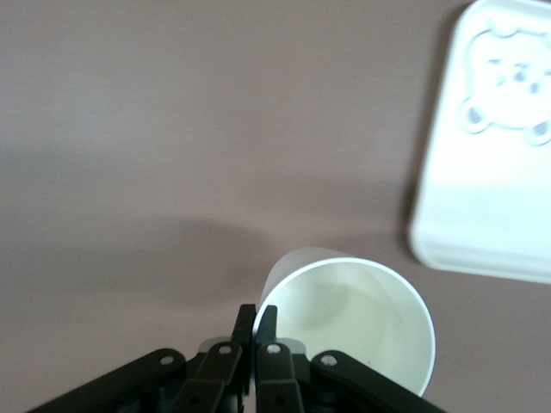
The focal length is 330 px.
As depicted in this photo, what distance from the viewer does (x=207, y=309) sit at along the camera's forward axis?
28.5 centimetres

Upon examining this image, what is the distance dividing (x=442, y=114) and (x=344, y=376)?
9.54 inches

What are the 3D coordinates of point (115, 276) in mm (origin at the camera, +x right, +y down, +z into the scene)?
(-134, 55, 273)

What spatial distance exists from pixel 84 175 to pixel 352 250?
8.88 inches

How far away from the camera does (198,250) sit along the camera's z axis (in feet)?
0.905

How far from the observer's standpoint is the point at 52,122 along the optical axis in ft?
0.820

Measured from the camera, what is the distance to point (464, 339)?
31.2 centimetres

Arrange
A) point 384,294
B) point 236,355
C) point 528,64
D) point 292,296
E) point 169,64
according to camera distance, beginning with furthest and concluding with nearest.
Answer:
point 528,64, point 169,64, point 292,296, point 384,294, point 236,355

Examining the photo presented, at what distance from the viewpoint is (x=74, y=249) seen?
267mm

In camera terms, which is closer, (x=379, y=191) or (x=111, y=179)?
(x=111, y=179)

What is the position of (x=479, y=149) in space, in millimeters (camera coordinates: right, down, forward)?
(171, -52, 280)

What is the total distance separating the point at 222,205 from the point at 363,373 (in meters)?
0.190

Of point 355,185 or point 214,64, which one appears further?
point 355,185

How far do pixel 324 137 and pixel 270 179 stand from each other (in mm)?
55

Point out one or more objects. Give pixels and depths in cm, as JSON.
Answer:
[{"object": "cup", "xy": [352, 319], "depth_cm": 20.8}]

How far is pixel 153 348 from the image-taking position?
0.939 ft

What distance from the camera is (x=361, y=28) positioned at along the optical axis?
25.9 cm

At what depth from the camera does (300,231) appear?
0.281 m
